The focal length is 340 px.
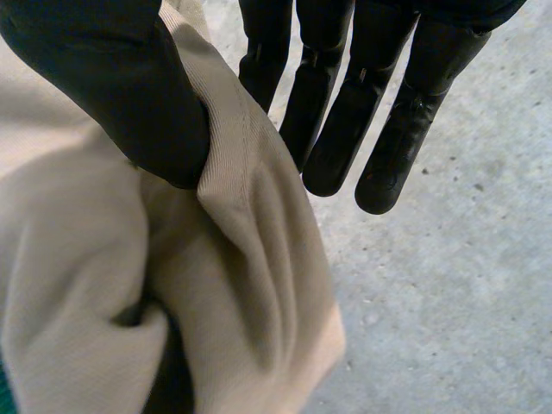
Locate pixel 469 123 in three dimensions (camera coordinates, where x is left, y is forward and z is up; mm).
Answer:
(-270, 462, 110)

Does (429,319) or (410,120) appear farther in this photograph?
(429,319)

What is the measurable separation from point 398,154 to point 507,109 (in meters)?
0.44

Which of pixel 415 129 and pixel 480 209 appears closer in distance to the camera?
pixel 415 129

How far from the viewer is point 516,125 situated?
44.8 centimetres

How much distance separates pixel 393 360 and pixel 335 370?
9.7 cm

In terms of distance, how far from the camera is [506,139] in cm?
45.3

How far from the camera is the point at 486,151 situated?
46.1cm

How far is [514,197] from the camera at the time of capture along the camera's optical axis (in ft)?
1.51

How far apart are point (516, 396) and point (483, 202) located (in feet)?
0.95

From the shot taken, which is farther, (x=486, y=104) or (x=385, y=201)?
(x=486, y=104)

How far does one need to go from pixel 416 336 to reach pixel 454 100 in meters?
0.35

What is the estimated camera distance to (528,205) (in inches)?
17.95

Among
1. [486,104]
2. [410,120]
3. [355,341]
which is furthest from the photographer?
[355,341]

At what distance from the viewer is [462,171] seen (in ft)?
1.55

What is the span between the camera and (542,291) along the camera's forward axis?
465mm

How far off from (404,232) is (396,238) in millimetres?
14

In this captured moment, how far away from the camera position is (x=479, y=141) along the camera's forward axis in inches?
18.18

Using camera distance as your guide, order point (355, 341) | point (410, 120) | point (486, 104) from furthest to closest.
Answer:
point (355, 341), point (486, 104), point (410, 120)

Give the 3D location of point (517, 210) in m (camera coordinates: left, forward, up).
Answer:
(-0.334, 0.460, -0.008)

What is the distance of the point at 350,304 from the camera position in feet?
1.77

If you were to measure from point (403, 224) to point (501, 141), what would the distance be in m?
0.17

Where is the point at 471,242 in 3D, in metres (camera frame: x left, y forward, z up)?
(-0.283, 0.481, -0.055)
